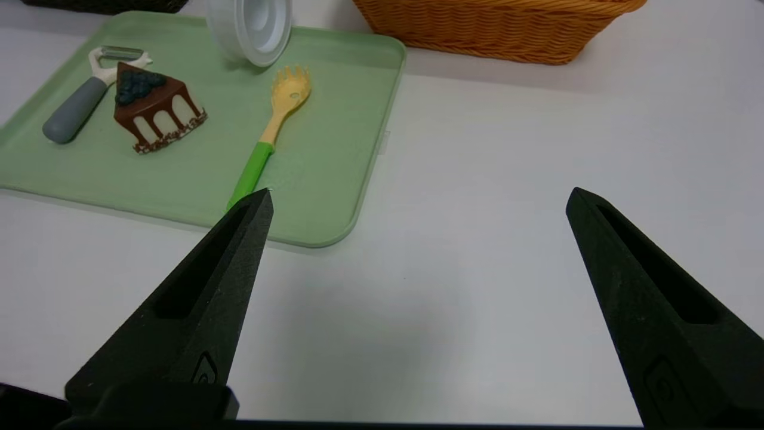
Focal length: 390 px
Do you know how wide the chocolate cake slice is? 65 millimetres
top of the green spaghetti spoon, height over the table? 16 millimetres
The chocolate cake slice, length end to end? 91 millimetres
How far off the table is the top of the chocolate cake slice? 52 millimetres
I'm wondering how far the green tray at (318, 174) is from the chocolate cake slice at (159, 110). 157 millimetres
